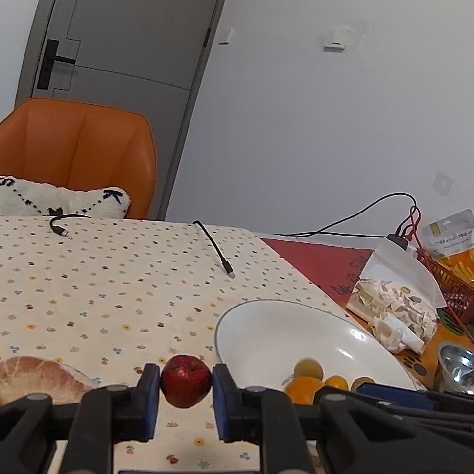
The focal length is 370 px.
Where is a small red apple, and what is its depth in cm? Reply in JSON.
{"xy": [186, 387], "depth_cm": 14.9}
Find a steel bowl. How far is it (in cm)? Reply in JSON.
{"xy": [471, 376], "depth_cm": 36.5}
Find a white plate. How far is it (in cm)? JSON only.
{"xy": [256, 332], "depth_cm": 34.8}
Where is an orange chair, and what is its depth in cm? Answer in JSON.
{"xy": [70, 155], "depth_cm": 89.3}
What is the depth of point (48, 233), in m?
0.472
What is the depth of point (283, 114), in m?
1.220
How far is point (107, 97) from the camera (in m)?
1.528
